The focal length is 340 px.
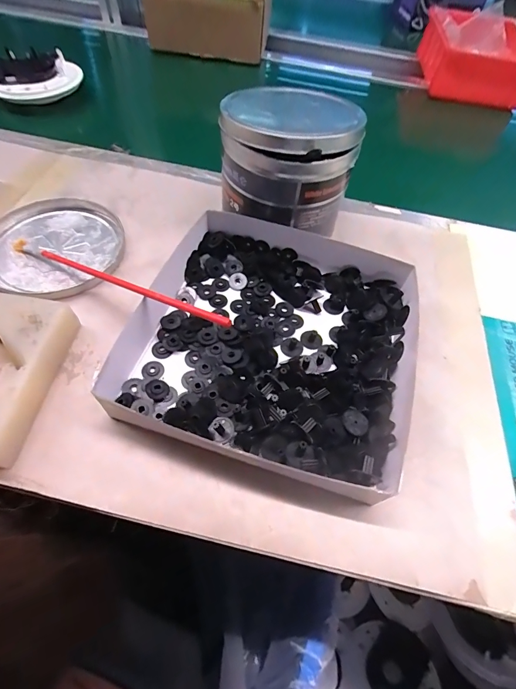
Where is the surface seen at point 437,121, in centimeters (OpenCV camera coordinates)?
(34.2, -42.5, 64.9)

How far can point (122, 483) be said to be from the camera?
0.757 ft

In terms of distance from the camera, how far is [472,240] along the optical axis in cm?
38.2

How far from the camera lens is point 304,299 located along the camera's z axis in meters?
0.322

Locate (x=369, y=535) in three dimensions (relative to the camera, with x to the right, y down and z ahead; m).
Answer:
(0.073, 0.125, 0.222)

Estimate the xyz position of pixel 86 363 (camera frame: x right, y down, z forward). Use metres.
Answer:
(-0.140, 0.016, 0.278)

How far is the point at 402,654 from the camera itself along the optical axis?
1.561 feet

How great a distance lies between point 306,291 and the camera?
0.324 metres

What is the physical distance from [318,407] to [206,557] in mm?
324

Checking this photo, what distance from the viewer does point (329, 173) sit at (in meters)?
0.285

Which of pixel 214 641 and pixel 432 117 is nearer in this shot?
pixel 214 641

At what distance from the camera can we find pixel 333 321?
1.038 feet

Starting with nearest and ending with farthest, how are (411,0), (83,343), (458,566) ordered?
1. (458,566)
2. (83,343)
3. (411,0)

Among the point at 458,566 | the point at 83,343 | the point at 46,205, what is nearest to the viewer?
the point at 458,566

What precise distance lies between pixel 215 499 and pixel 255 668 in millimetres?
304

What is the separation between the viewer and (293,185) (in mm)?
292

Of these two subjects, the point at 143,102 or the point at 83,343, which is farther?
the point at 143,102

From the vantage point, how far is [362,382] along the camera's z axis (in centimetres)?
26.6

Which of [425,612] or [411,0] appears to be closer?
[425,612]

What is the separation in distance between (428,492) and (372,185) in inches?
27.47

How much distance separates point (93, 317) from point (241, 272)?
143 mm

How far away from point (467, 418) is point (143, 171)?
430mm

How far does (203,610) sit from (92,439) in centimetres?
32.9
